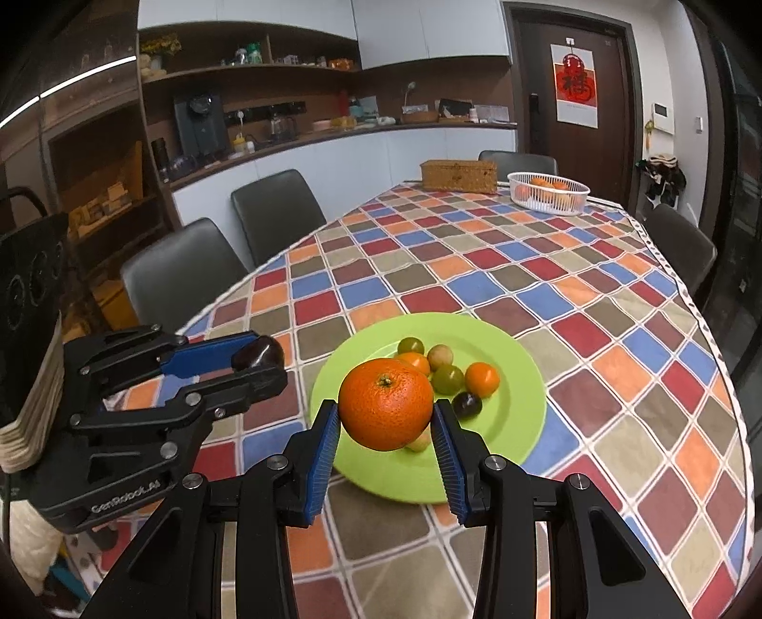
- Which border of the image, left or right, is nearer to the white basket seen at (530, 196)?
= right
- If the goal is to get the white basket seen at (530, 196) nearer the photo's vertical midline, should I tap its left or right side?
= right
